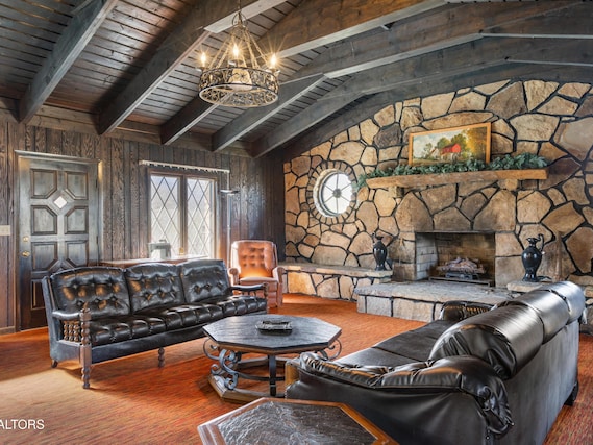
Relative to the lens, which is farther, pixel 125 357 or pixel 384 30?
pixel 384 30

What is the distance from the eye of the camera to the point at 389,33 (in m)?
5.15

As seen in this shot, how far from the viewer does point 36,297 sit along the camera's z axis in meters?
5.24

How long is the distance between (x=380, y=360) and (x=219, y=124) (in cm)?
516

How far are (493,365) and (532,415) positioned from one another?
2.02 feet

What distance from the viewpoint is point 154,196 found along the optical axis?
647 centimetres

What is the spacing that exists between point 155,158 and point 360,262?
3.67 m

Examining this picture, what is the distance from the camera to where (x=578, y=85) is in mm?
5549

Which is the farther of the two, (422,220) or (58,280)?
(422,220)

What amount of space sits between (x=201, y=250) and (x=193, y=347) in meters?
2.79

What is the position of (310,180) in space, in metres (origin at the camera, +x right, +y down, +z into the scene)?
(0.24, -0.75, 8.10)

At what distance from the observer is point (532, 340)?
6.84 ft

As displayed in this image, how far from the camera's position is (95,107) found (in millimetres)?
5676

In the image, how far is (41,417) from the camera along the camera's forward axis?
288 cm

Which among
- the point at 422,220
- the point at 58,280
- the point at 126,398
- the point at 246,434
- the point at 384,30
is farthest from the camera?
the point at 422,220

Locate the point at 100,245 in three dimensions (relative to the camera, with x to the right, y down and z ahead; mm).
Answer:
(-2569, 301, 5786)

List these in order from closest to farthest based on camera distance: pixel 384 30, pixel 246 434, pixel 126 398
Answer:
pixel 246 434, pixel 126 398, pixel 384 30

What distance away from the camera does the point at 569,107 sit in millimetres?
5638

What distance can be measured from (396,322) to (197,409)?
3.27 m

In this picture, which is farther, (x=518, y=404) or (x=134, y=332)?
(x=134, y=332)

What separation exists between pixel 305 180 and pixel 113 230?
3.56 meters

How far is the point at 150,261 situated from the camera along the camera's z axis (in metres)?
6.00

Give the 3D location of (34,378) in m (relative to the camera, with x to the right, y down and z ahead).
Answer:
(-2.15, 1.28, 3.61)
